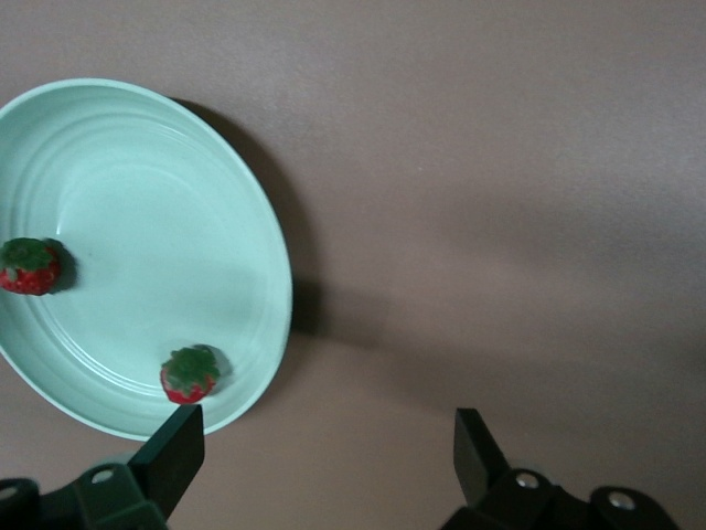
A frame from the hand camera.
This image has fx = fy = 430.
> How far does the camera sit from the pale mint-green plate at pixel (134,145) (cm)? Leave out the unit.
22.7
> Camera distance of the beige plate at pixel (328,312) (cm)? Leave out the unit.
not in this picture
> depth of the point at (226,130)
(in cm) Leave out the unit.
21.9
> Depth of the point at (677,442) from the viewer (cm)? Leave out the unit.
21.8
